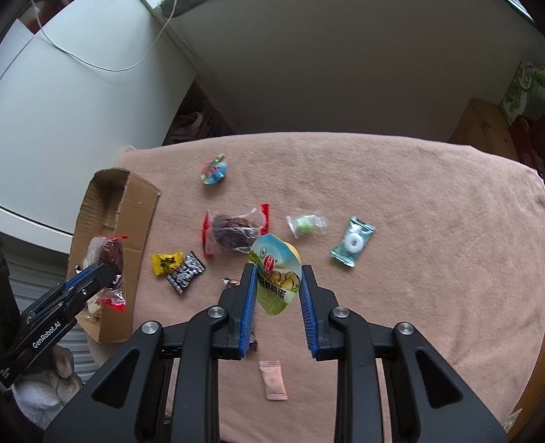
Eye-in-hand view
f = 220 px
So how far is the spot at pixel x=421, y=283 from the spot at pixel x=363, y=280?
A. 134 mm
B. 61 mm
B
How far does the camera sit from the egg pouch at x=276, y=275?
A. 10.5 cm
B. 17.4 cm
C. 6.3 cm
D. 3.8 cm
A
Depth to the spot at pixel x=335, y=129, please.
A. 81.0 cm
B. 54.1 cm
A
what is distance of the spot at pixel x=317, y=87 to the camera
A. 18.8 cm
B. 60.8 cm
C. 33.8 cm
B
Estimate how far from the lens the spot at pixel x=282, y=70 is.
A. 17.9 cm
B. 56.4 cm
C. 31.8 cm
B
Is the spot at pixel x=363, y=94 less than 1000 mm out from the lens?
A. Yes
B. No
A
